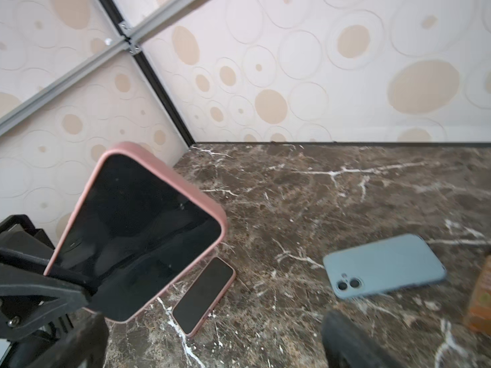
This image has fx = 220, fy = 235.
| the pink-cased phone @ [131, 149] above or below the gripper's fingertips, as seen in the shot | Above. |
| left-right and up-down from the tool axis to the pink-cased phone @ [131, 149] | Left: 0.038 m and up: 0.058 m. |
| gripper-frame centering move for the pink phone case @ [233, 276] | Right: 0.042 m and down: 0.257 m. |
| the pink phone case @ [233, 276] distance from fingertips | 0.382 m. |
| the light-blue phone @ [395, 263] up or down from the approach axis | Down. |
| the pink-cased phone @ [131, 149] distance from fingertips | 0.081 m. |
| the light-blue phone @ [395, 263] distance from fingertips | 0.379 m. |
